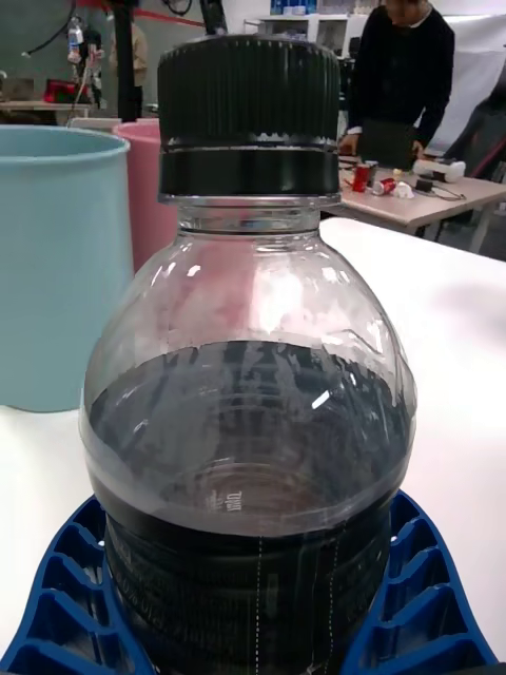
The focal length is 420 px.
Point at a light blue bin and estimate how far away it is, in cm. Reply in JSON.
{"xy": [65, 247], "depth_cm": 30.9}
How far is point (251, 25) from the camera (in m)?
6.406
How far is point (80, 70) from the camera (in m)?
5.125
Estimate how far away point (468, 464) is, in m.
0.365
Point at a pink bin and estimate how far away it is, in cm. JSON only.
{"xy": [152, 226], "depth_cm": 41.4}
